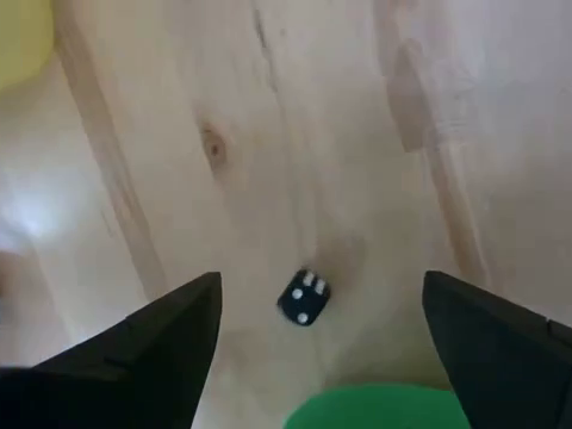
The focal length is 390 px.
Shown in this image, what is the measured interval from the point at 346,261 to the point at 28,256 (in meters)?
0.130

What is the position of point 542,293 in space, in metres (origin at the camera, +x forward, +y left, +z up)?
(0.116, -0.079, -0.024)

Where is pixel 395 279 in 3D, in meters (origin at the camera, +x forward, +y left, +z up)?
(0.126, -0.036, -0.021)

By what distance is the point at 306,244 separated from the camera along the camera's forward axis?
0.130m

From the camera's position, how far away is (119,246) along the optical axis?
147 millimetres

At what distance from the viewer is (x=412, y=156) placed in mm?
117

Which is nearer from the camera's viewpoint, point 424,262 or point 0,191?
point 424,262

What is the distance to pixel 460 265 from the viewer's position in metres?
0.120

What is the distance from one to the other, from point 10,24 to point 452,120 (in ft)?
0.445

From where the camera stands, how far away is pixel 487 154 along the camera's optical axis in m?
0.113

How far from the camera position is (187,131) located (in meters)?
0.133

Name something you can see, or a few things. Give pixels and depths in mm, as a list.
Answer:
- tiny black die (305, 296): 123 mm

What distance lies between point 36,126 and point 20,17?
40mm

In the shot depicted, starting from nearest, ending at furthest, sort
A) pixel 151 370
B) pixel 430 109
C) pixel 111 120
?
pixel 151 370, pixel 430 109, pixel 111 120

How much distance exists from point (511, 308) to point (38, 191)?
6.45 inches

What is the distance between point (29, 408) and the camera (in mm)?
37

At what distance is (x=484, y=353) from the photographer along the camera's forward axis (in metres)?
0.079

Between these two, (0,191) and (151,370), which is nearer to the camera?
(151,370)
